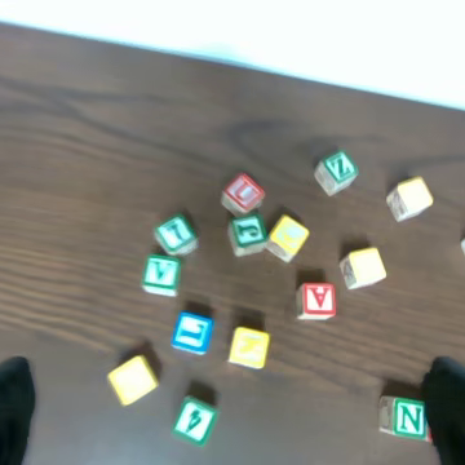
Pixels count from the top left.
<question>How far in front of the end effector tip, along its axis, is the yellow cube at <132, 379> in centimeters?</question>
<answer>roughly 19.4 cm</answer>
<question>Give me the depth of the red-faced cube at <315, 292>. I need it in centimeters.</question>
<answer>roughly 39.1 cm</answer>
<question>Need the left-right offset of the red-faced cube at <315, 292> wrt the fingertips. I need it in centimeters.</question>
<answer>right by 8.5 cm</answer>
<question>Align with the yellow cube at <132, 379>: left or right?</question>
<answer>left</answer>
